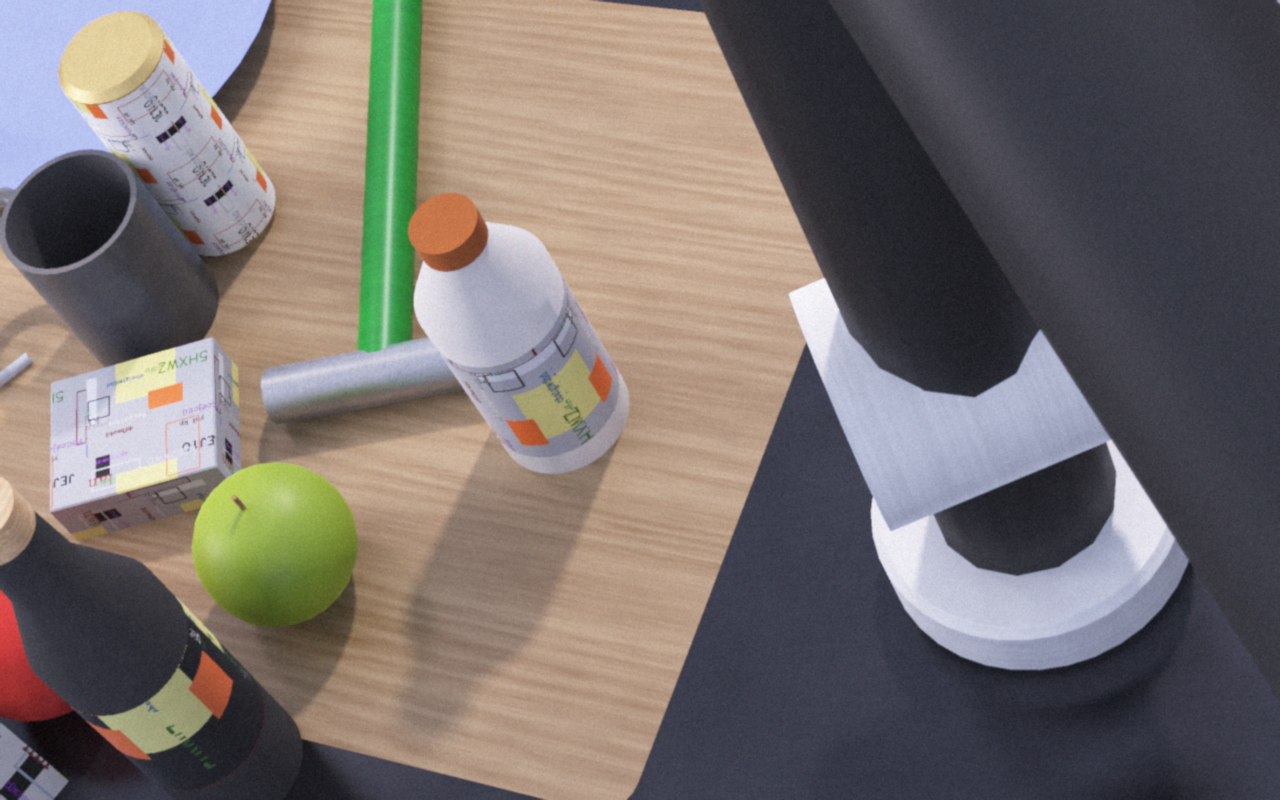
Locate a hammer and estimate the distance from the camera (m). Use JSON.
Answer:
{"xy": [384, 251], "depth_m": 1.295}

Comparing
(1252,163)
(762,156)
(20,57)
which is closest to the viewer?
(1252,163)

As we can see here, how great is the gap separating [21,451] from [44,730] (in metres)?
0.155

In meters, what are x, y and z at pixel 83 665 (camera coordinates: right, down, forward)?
(-0.214, 0.102, 1.068)

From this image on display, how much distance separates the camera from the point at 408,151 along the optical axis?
4.368 ft

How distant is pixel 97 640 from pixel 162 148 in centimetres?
30.3

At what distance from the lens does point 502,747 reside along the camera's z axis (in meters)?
1.168

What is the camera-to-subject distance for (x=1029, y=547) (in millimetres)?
1078

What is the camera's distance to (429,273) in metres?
1.139

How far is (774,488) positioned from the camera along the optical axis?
1.193 metres

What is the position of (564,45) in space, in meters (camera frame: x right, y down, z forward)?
(-0.037, -0.174, 1.362)

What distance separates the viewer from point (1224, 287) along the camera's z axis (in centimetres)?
50.8

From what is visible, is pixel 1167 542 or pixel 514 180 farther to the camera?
pixel 514 180

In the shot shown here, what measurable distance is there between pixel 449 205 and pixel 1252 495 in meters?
0.657

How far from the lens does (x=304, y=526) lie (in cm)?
118.7

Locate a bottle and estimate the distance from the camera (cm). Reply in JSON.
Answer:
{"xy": [142, 666], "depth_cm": 107.9}

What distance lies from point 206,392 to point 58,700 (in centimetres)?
16.1

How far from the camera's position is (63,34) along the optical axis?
146.9 centimetres

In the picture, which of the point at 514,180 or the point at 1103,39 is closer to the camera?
the point at 1103,39
